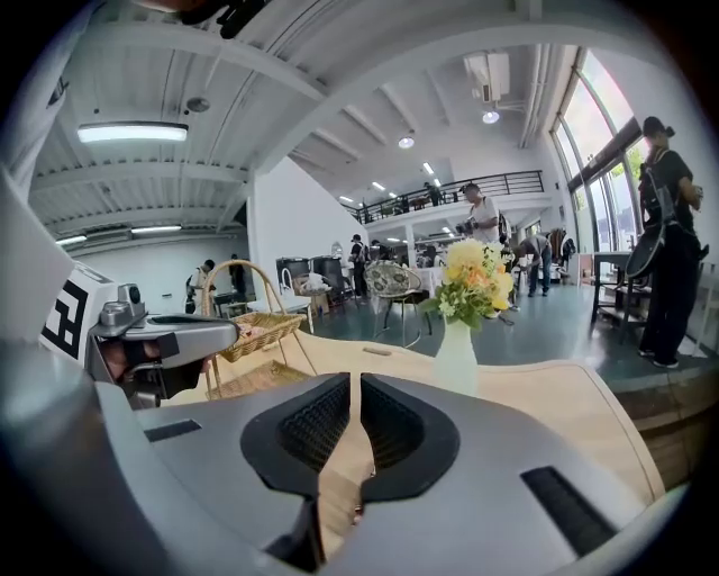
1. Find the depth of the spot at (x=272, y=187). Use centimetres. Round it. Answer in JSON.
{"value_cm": 215}
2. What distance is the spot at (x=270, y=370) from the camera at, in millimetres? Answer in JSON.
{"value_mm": 432}
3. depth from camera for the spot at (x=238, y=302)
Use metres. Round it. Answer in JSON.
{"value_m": 2.85}
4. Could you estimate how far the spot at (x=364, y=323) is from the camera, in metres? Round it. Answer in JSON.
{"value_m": 2.26}
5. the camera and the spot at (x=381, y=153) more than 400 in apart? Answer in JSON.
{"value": false}
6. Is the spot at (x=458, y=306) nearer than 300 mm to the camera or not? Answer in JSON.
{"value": true}
